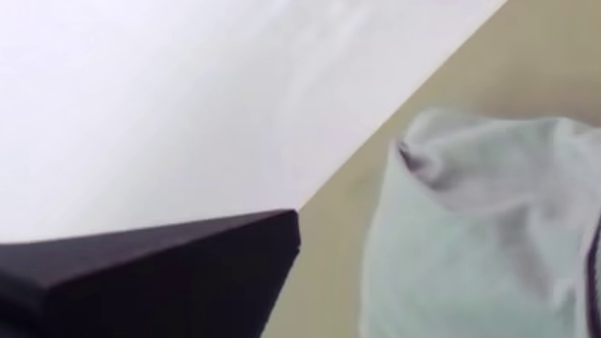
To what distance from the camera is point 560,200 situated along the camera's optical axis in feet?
0.753

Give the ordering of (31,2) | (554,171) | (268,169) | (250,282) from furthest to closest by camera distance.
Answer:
(268,169) → (31,2) → (554,171) → (250,282)

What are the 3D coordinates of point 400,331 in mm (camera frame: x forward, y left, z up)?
(288, -54, -96)

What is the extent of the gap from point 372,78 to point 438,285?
0.343 metres

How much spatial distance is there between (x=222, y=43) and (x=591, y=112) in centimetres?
36.8

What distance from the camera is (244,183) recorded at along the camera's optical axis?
641 mm

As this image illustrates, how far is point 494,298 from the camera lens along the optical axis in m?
0.233

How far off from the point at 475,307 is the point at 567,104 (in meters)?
0.151

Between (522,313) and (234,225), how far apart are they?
0.184 meters

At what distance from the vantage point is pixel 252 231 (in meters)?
0.095

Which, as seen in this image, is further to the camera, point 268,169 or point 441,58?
point 268,169

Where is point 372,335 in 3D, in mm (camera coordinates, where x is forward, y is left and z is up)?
(313, -40, -106)

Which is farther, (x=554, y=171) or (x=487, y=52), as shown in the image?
(x=487, y=52)

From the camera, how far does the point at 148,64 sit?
0.523 metres

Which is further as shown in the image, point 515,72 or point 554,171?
point 515,72

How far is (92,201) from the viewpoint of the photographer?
634 mm

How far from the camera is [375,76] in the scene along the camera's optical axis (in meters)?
0.563

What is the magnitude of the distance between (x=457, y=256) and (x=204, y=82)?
0.370 meters

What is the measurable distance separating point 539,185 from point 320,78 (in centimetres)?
34.9

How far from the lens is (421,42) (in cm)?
54.0

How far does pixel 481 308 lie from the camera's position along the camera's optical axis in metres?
0.240

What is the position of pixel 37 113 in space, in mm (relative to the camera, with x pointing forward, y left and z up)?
(544, 315, 49)

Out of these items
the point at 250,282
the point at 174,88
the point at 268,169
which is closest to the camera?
the point at 250,282
